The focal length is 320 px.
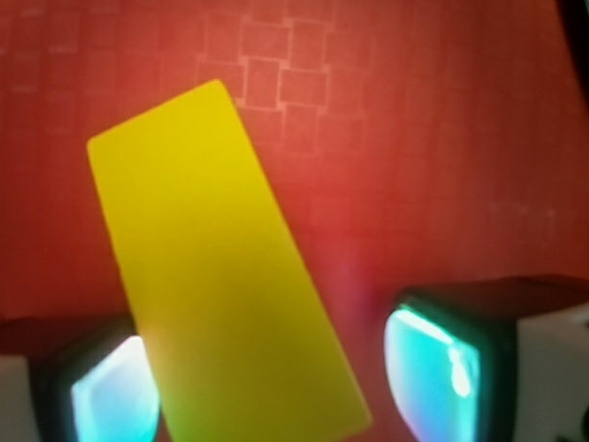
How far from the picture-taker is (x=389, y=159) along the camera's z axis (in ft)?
0.25

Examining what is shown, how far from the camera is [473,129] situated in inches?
3.10

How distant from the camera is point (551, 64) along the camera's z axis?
0.08 meters

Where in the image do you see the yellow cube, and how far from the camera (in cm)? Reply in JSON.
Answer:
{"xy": [226, 276], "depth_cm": 6.7}

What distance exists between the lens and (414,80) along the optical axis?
0.08 meters

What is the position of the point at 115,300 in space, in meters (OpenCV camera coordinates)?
(-0.044, 0.020, 0.074)

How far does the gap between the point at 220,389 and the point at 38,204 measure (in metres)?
0.06

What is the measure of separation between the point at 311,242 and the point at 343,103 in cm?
3.4

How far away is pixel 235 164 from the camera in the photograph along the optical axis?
0.07 meters

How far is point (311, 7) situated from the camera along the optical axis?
71 mm

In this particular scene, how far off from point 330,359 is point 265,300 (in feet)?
0.06

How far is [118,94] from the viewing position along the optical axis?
0.227 ft

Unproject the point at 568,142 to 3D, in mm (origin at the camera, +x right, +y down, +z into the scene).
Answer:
(75, -21, 82)

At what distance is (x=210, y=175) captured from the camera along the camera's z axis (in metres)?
0.07
